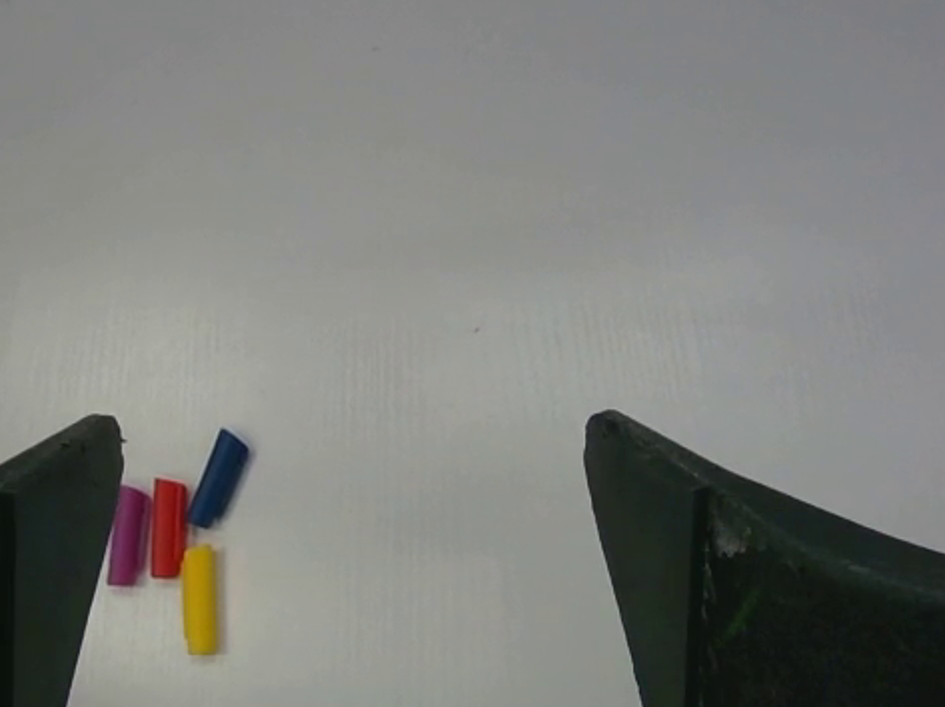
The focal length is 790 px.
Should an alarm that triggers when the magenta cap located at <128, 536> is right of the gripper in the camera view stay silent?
Yes.
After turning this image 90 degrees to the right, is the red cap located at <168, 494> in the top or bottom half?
Top.
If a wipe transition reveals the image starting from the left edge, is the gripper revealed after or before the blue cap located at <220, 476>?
After.
